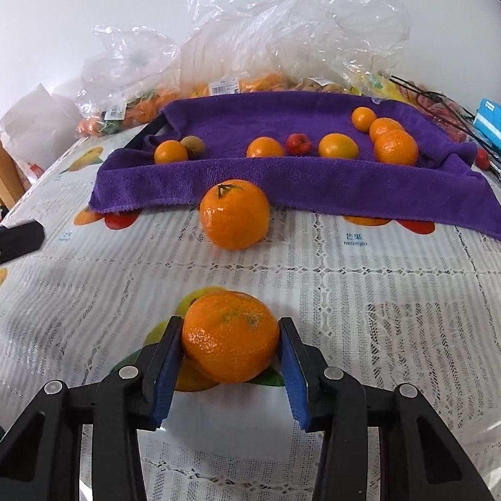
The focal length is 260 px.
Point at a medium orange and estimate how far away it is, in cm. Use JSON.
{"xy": [229, 329], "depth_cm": 9.5}
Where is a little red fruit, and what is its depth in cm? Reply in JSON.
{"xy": [299, 146], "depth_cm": 20.8}
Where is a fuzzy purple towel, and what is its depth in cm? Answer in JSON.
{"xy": [441, 189], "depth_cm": 13.9}
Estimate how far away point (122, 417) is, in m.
0.055
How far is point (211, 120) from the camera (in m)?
0.318
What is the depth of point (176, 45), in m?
0.248
